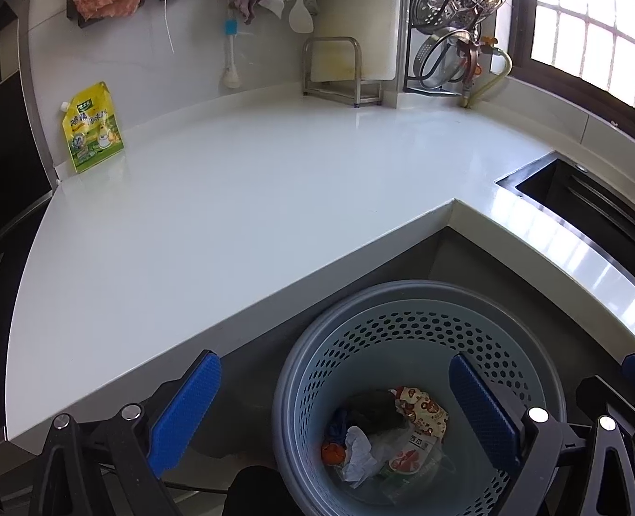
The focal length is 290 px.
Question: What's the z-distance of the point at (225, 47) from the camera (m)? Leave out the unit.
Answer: 0.515

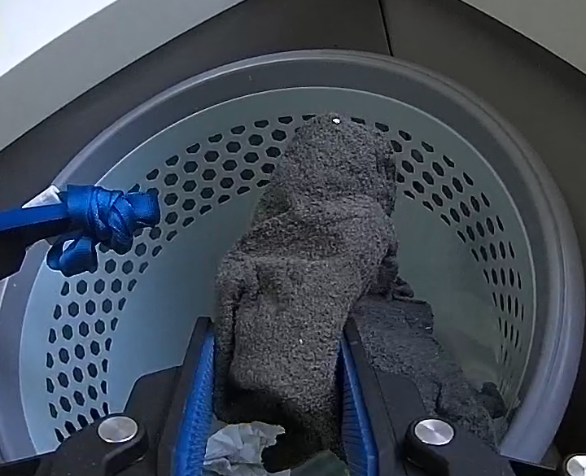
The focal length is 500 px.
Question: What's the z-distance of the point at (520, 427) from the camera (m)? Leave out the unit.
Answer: 0.129

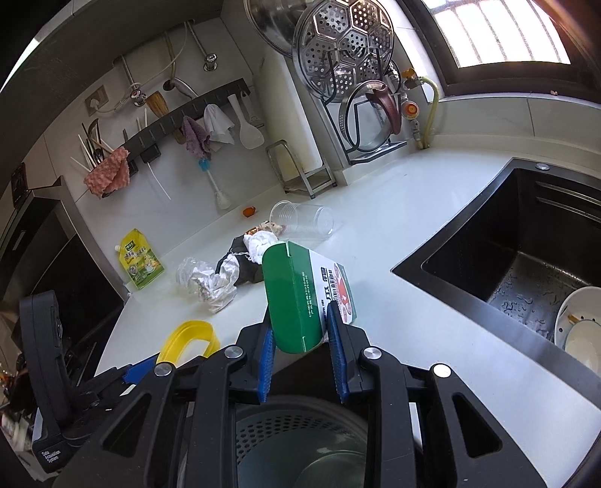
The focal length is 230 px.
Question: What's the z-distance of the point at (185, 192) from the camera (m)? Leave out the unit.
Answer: 0.652

